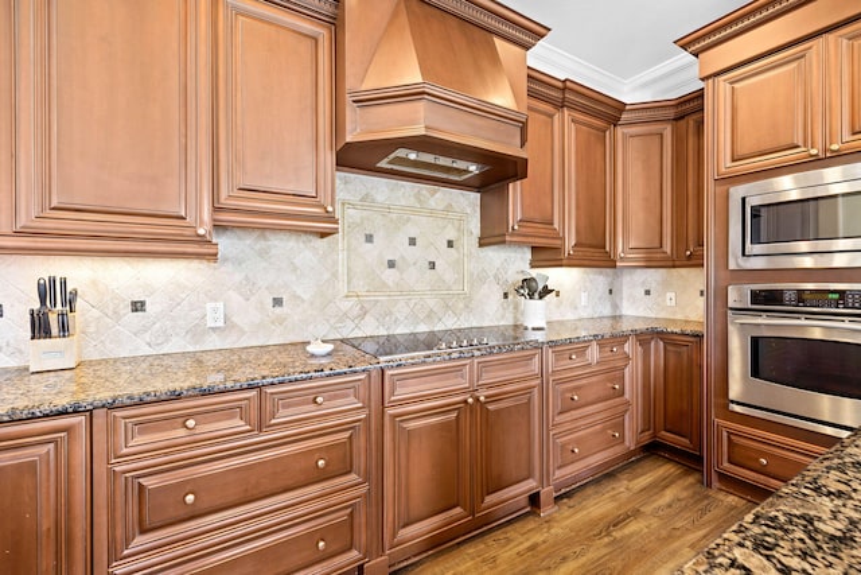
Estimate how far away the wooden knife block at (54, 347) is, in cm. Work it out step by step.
Edge pixels: (68, 312), (67, 369)
Physical size ≈ 20.9 cm
Size in pixels = √((68 - 67)² + (369 - 312)²) = 57 px
Focal length ≈ 420 px
Distance = focal length · physical size / size in pixels = 420 · 20.9 / 57 = 154.0 cm
